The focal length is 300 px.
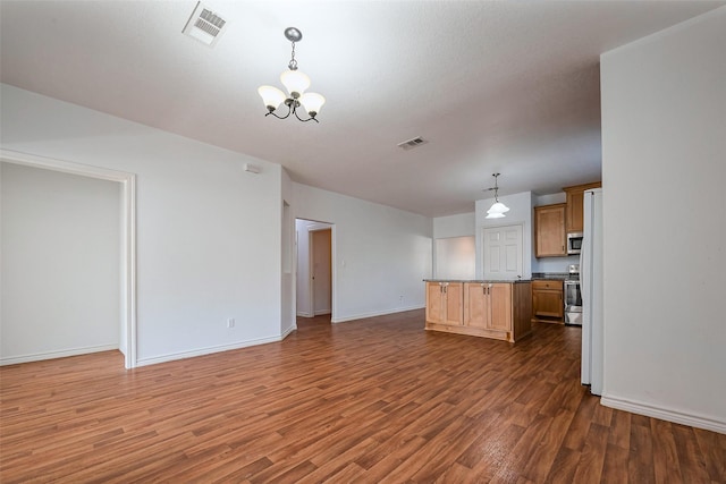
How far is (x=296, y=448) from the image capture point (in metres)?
1.91

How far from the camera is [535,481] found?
1588 mm

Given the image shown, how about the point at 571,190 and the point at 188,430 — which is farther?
the point at 571,190

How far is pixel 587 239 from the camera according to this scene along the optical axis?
9.14 ft

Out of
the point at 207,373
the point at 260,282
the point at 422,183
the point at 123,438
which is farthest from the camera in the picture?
the point at 422,183

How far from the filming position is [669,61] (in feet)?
7.23

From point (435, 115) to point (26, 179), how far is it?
5149 millimetres

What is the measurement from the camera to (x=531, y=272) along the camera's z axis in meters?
6.80

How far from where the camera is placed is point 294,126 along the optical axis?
11.8 ft

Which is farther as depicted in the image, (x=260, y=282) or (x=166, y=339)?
(x=260, y=282)

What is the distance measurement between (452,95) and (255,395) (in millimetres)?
3381

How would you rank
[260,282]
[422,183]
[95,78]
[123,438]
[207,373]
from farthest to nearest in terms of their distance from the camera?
[422,183] → [260,282] → [207,373] → [95,78] → [123,438]

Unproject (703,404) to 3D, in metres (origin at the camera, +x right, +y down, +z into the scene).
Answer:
(2.32, 1.10, 2.05)

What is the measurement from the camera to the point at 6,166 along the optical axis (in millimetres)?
3721

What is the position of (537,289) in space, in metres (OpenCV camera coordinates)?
(3.83, 1.05, 6.62)

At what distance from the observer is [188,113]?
3334 millimetres

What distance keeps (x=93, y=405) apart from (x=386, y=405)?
98.2 inches

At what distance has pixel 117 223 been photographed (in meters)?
4.52

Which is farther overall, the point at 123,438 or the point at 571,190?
the point at 571,190

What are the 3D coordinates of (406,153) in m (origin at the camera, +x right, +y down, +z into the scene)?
(0.65, -1.31, 4.47)

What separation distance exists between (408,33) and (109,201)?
4.77 m

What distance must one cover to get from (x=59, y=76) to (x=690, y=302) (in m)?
5.36

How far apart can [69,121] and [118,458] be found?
3.30 meters
